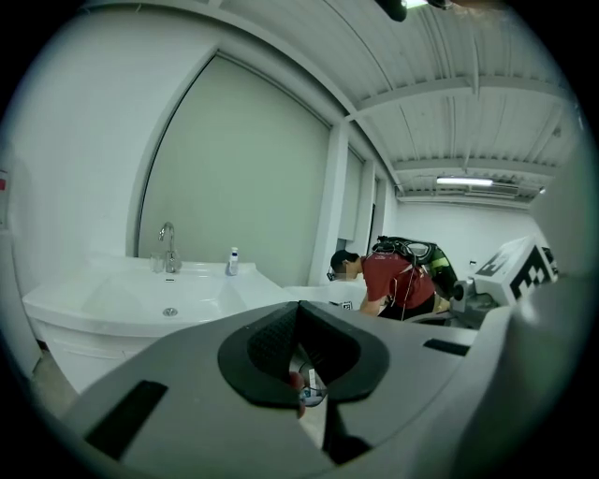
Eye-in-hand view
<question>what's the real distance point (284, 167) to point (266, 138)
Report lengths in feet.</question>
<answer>1.0 ft</answer>
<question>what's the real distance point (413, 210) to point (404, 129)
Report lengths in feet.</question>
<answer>7.5 ft</answer>
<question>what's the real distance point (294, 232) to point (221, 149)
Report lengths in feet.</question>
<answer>3.0 ft</answer>
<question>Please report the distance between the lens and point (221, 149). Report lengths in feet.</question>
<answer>Around 2.7 ft.</answer>
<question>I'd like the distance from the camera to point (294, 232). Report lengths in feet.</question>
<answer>About 4.4 ft from the camera.</answer>
